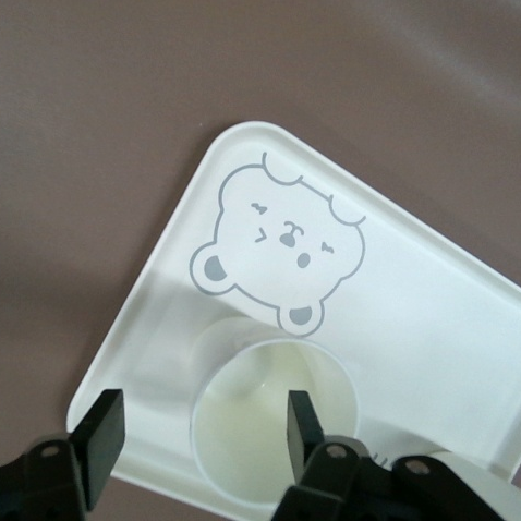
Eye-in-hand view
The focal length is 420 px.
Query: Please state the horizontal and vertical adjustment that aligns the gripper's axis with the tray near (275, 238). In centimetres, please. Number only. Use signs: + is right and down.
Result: [+3.6, -7.0]
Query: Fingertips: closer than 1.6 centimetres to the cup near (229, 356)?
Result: No
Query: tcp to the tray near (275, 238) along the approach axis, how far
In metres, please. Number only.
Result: 0.096
